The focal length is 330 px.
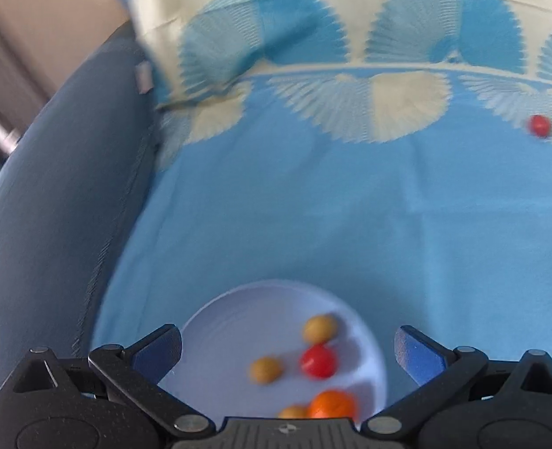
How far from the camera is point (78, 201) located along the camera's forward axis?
346 millimetres

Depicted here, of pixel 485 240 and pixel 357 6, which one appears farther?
pixel 357 6

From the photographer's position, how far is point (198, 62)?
1.498 ft

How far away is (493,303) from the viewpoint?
0.844 ft

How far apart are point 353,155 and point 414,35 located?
0.23 m

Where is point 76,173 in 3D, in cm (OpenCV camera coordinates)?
(-24.7, -6.7, 35.0)

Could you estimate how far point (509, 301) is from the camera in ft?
0.83

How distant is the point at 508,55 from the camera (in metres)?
0.38

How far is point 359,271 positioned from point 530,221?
0.21 metres

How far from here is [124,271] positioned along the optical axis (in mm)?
372

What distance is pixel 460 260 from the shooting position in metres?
0.29

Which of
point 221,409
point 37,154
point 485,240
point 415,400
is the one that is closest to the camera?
point 415,400

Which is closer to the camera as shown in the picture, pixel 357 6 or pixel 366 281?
pixel 366 281

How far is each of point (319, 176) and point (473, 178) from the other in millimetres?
185

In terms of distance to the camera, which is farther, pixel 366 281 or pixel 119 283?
pixel 119 283

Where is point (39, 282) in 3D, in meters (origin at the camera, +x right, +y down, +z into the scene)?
(-0.251, 0.055, 0.278)

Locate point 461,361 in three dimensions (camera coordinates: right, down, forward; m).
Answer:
(0.055, 0.040, 0.079)

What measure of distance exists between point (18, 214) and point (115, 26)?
1.910ft

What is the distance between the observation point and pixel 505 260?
0.900 ft

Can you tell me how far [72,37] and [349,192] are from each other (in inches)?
31.88

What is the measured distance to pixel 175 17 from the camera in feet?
1.34

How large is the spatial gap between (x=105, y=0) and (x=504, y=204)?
2.832ft

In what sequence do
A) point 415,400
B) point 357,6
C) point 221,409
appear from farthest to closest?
point 357,6 → point 221,409 → point 415,400
